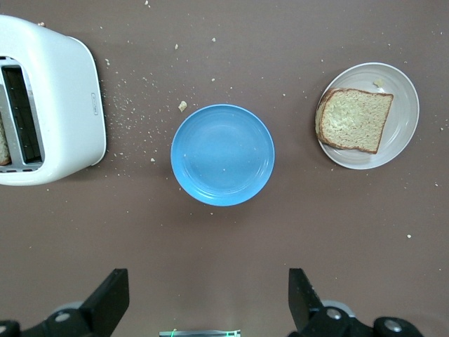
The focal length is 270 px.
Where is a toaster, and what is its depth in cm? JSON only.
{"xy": [52, 121], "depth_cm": 36.1}
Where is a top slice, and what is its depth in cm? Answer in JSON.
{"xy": [351, 116], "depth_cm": 49.3}
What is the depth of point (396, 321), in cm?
9.5
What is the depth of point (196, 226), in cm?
57.9
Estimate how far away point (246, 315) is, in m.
0.640
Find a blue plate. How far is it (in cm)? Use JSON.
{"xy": [222, 147], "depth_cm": 53.2}
